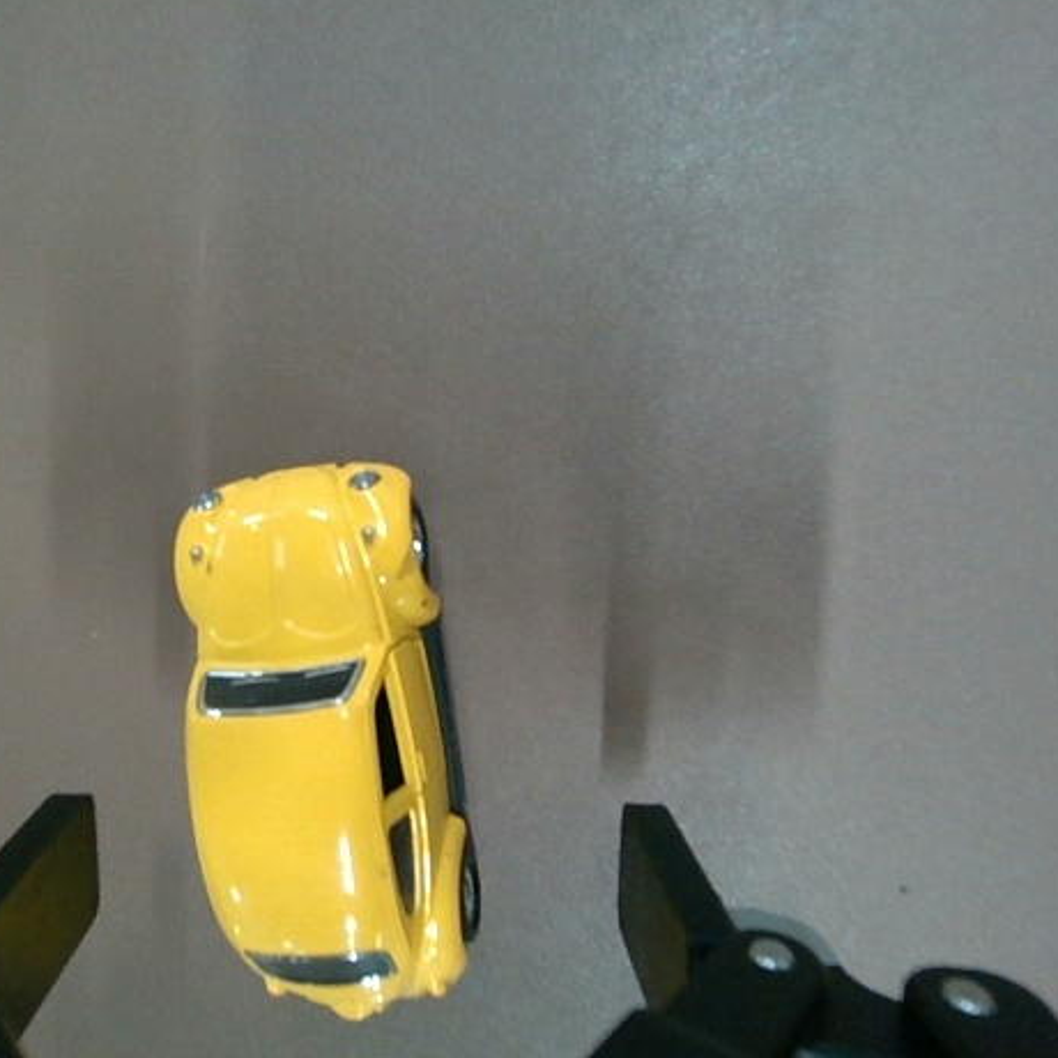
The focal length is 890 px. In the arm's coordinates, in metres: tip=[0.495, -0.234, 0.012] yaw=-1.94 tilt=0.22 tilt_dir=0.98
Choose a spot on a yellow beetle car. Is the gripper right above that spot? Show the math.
Yellow beetle car: pixel (320, 760)
Where the gripper would land: (361, 852)
Offset right in the image ≈ -0.003 m
Offset up in the image ≈ 0.021 m
Image right, in the arm's axes = (cos(yaw), sin(yaw)) = (cos(-1.94), sin(-1.94)) = (-0.361, -0.933)
Image up, in the arm's axes = (-sin(yaw), cos(yaw)) = (0.933, -0.361)
Move = offset right × image right + offset up × image up = -0.003 × (-0.361, -0.933) + 0.021 × (0.933, -0.361) = (0.021, -0.005) m
Target = tip + move = (0.495, -0.234) + (0.021, -0.005) = (0.516, -0.239) m
Distance to move = √(0.021² + (-0.005)²) = 0.022 m
Lined up (within 0.02 m)? 0.022 ≥ 0.02, so no
